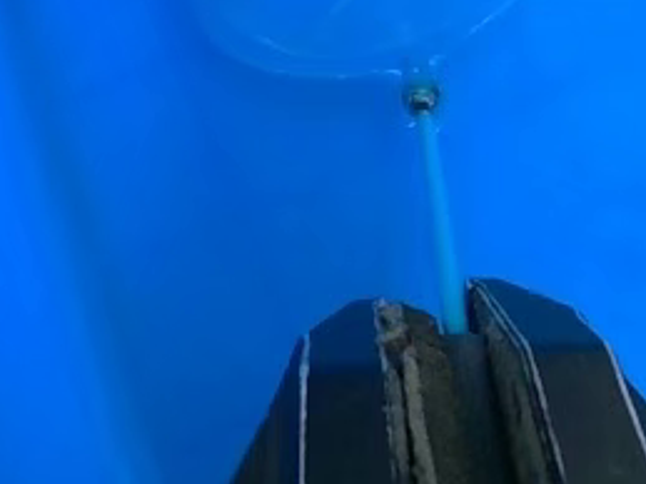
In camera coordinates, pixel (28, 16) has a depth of 0.179 meters.
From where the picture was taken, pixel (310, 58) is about 0.167 meters away.
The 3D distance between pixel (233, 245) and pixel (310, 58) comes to 0.035 meters.
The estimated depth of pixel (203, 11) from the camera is 0.173 meters.
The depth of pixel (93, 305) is 0.157 meters.
